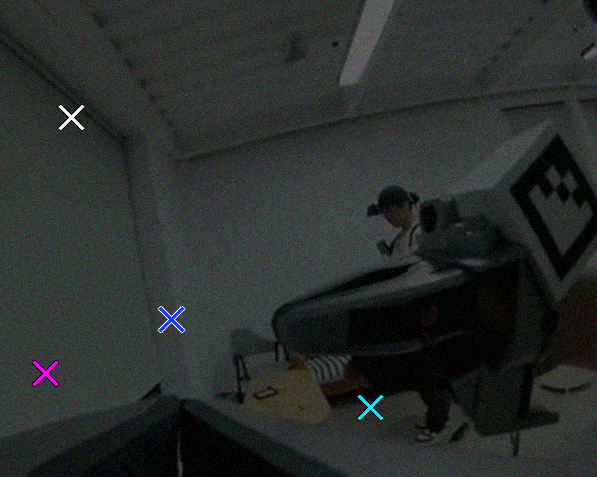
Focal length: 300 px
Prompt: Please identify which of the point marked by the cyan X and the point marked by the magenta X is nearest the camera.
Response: The point marked by the magenta X.

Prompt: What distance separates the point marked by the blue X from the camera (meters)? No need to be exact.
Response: ~2.1 meters.

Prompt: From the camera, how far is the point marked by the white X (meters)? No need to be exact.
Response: ~1.5 meters.

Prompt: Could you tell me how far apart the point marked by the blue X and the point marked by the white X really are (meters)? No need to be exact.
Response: ~1.6 meters.

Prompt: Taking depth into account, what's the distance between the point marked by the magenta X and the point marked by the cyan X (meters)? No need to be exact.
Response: ~2.5 meters.

